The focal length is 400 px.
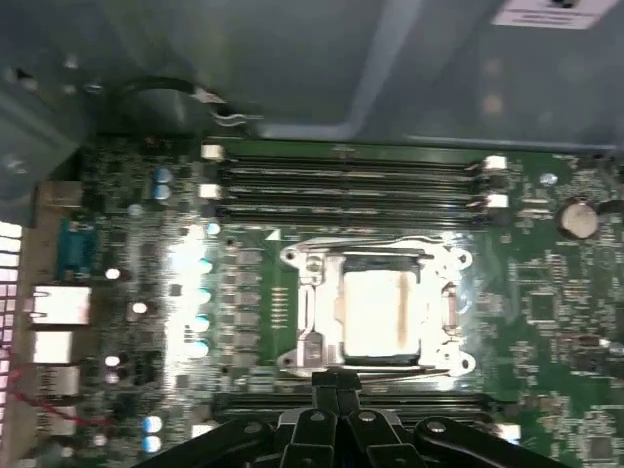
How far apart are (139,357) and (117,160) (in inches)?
4.16

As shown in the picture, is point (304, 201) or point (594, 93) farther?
point (304, 201)

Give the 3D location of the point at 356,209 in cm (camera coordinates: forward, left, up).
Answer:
(21.8, -2.4, 1.3)

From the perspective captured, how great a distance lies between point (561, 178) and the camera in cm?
22.9

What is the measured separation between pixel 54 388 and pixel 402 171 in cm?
20.7

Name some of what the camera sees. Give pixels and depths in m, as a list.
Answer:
- cpu (377, 313): 0.204 m
- green motherboard (552, 324): 0.218 m

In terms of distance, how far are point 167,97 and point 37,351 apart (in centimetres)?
12.7

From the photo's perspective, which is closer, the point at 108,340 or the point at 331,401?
the point at 331,401

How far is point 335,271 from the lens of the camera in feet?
0.681

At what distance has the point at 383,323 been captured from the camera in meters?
0.204

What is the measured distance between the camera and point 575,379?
0.706ft

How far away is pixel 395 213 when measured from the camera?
0.219 meters

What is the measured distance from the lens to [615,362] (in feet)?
0.711

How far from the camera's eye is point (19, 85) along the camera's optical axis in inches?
5.00

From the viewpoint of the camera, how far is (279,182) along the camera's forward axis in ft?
0.710

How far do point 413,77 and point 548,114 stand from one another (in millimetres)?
79

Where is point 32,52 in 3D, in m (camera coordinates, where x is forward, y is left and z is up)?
(0.130, 0.093, 0.060)

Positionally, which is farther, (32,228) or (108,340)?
(108,340)
